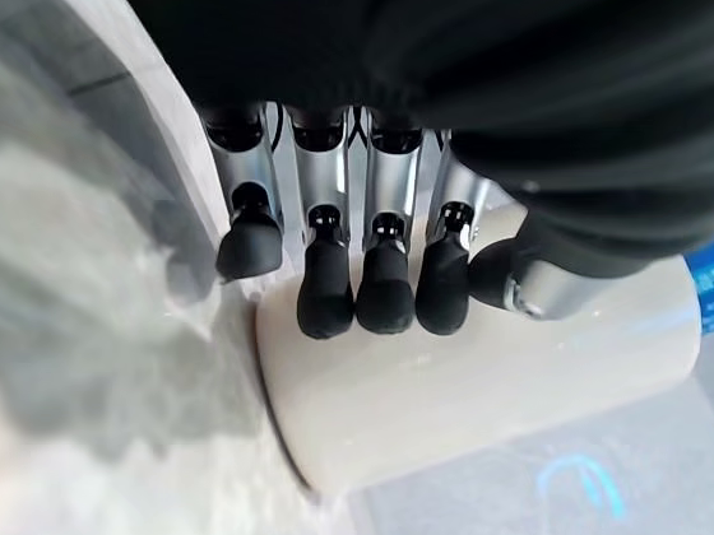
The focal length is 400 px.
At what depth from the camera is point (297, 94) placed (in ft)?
0.258

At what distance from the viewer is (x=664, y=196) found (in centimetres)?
6.0

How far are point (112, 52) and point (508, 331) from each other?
5.88 inches

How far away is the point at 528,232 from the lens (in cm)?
9.0

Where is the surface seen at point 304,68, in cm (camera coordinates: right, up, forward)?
(-0.9, 3.4, 7.1)

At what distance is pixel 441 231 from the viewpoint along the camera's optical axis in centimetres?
13.0

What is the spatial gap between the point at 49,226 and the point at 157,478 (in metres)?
0.049

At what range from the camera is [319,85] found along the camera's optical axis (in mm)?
74

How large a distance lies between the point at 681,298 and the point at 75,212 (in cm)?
16.7

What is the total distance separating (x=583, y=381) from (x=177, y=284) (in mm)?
134

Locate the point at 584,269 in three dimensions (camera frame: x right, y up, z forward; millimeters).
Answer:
(49, -1, 85)

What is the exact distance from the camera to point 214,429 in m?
0.104

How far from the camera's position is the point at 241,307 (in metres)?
0.165

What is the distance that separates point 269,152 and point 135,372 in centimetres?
7.7

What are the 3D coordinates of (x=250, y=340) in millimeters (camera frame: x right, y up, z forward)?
(-44, -30, 163)

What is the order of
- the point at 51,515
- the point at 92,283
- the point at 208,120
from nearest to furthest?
the point at 51,515, the point at 92,283, the point at 208,120

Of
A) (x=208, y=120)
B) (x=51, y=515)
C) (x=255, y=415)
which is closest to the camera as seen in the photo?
(x=51, y=515)

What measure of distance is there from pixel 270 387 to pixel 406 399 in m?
0.052

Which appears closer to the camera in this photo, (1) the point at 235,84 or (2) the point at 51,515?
(2) the point at 51,515

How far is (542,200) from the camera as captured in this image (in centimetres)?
7.1

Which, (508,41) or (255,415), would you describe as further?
(255,415)

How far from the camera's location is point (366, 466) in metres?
0.151
